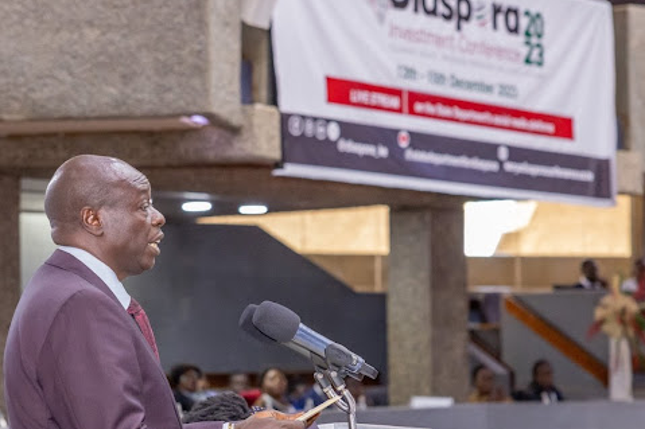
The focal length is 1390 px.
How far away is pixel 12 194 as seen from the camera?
9109 millimetres

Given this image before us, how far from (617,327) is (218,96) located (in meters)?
5.13

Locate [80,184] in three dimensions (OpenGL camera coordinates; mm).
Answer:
(-416, 51, -2399)

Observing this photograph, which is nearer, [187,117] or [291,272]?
[187,117]

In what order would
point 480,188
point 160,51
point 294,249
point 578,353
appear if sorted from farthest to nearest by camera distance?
1. point 294,249
2. point 578,353
3. point 480,188
4. point 160,51

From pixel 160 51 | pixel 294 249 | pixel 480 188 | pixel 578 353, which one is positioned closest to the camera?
pixel 160 51

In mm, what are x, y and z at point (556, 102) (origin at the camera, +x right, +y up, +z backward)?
(1655, 790, -9814)

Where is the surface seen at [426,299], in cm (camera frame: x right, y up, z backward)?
(84, -69, -1125)

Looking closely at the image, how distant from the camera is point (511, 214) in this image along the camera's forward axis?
61.8 feet

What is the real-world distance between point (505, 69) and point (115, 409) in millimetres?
7577

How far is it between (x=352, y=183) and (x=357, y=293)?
625 centimetres

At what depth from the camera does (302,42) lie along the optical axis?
8125 millimetres

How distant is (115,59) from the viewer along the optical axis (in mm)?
7494

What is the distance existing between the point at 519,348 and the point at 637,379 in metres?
1.20

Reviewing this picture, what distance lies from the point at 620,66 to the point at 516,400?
283 centimetres

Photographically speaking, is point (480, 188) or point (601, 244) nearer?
point (480, 188)

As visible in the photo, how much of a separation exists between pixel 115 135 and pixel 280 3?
1.34m

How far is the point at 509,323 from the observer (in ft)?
45.7

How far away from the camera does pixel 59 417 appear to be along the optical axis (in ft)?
7.45

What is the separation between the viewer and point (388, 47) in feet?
28.6

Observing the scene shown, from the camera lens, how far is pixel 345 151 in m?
8.24

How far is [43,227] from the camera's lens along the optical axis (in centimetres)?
1251

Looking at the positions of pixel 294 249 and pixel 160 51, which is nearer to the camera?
pixel 160 51
